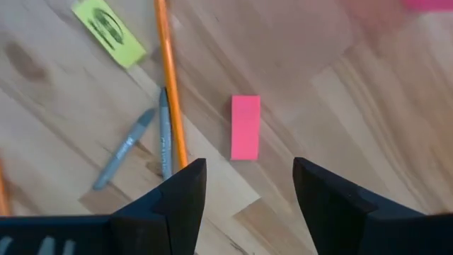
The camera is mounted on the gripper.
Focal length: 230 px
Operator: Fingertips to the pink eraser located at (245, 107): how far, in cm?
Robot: 7.2 centimetres
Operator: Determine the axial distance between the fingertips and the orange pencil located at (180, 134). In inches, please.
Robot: 2.8 inches
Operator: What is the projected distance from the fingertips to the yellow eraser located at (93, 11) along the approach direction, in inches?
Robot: 3.0 inches
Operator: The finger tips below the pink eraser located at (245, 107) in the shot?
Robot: yes
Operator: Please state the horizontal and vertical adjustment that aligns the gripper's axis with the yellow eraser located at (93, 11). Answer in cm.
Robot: left: 10.4 centimetres, up: 7.6 centimetres
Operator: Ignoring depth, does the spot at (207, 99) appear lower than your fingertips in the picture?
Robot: no
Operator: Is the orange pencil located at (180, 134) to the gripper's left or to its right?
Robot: left
